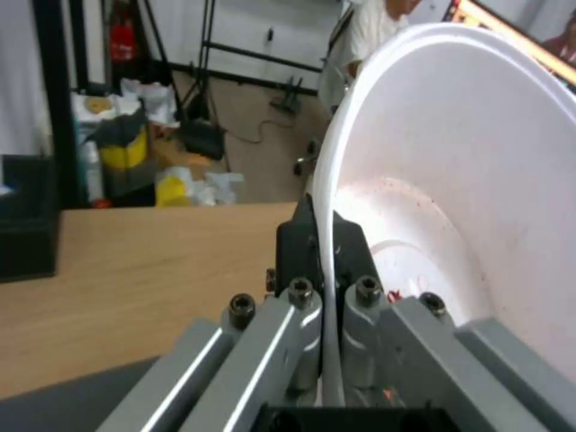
- Guess how far point 243,95 is from the lens. I need it in centimetres.
- 291.4cm
- Point 72,343 is how far from the camera in centimetres?
- 42.8cm
- How far are point 369,128 and point 315,73 from each other in centimetres?
- 325.2cm
- how far away is point 315,73 from the camera in this shot
I need it in centimetres.
- 322.7cm
- If I'm looking through this camera, how far away is point 438,224 in centimetres?
- 23.4cm
